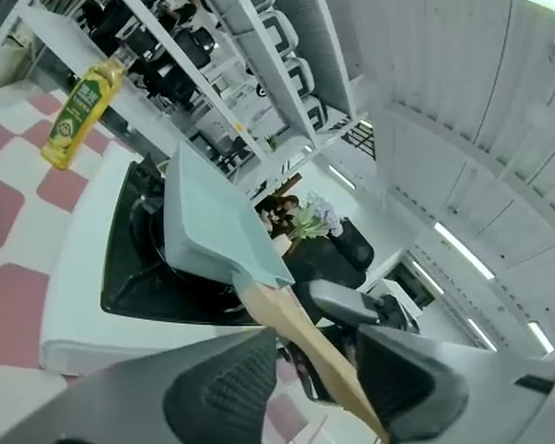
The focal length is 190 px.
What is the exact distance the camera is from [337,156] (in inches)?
195.31

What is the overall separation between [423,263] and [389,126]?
134.53 inches

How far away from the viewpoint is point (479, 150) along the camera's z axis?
4.180 feet

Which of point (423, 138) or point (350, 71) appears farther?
point (350, 71)

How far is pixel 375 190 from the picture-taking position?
4209mm

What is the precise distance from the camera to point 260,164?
6.172ft

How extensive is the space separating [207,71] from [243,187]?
595.8cm

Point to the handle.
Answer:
(312, 348)

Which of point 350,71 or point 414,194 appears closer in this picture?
point 350,71

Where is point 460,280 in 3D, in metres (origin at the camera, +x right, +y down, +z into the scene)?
(4.099, 1.315, 2.984)

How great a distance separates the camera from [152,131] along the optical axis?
3.148 ft

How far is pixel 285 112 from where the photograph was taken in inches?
63.50

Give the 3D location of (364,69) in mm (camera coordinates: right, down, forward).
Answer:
(952, -1894, 1842)

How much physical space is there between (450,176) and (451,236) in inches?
37.93

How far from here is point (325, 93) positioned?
5.233ft

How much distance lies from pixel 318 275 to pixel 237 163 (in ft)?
5.06

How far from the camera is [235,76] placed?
5.69 m

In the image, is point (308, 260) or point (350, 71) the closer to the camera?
point (308, 260)
